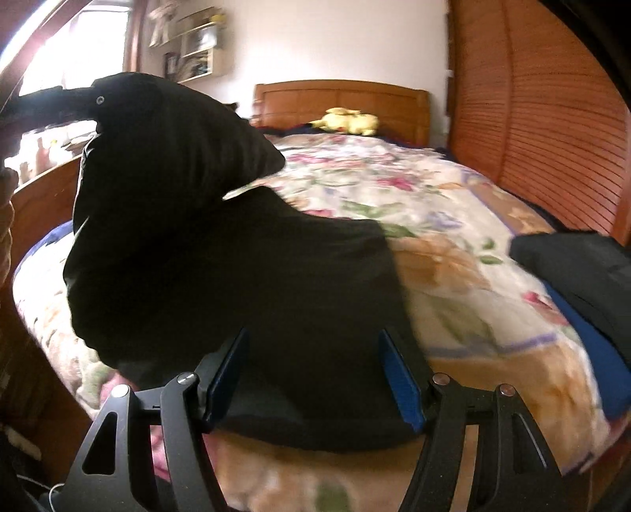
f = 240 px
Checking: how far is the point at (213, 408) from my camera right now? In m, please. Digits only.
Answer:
0.063
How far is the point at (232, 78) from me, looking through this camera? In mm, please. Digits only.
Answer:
1552
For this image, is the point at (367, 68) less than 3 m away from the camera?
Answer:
yes
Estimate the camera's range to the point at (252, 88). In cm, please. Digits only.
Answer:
159.5
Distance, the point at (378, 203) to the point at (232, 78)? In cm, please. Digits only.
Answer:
196.3
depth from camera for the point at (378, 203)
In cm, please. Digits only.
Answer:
49.3
